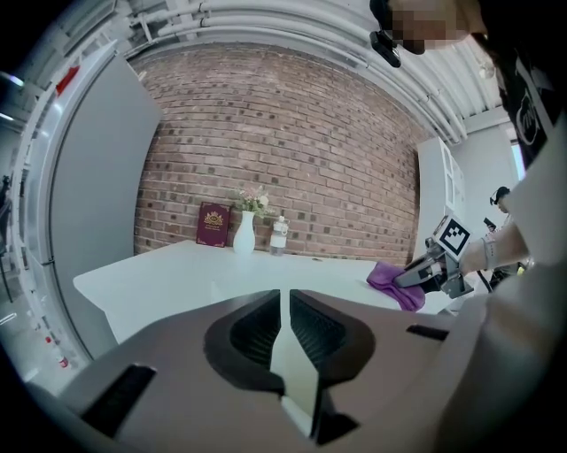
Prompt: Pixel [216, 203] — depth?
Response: 63.6 cm

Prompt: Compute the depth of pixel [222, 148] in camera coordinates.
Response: 66.4 cm

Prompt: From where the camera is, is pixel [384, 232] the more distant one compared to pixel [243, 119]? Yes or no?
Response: yes

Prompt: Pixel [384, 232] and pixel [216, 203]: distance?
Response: 117.0 cm

